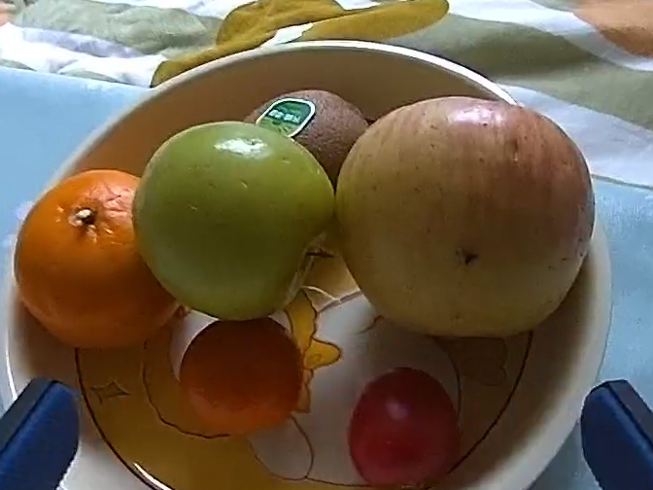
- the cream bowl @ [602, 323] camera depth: 14.9 centimeters
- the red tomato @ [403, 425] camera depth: 14.6 centimeters
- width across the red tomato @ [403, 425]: 2.9 centimeters
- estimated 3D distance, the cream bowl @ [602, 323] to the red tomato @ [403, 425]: 6.1 centimeters
